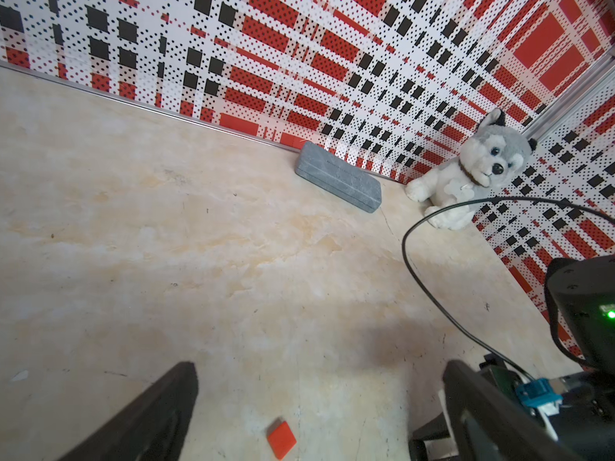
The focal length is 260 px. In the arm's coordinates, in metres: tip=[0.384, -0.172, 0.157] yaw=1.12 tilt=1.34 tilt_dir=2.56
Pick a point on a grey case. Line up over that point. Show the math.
Grey case: pixel (341, 178)
Going straight down, the gripper lands at: (222, 451)
Offset right in the picture ≈ 0.098 m
Offset up in the picture ≈ 0.341 m
Picture right, in the arm's axes = (cos(yaw), sin(yaw)) = (cos(1.12), sin(1.12)) = (0.436, 0.900)
Picture up, in the arm's axes = (-sin(yaw), cos(yaw)) = (-0.900, 0.436)
Move = offset right · picture right + offset up · picture up = 0.098 · (0.436, 0.900) + 0.341 · (-0.900, 0.436) = (-0.264, 0.237) m
Target = tip + move = (0.384, -0.172) + (-0.264, 0.237) = (0.120, 0.065) m
Distance to move = √((-0.264)² + 0.237²) = 0.355 m
Lined up before moving (within 0.02 m)? 0.355 ≥ 0.02, so no
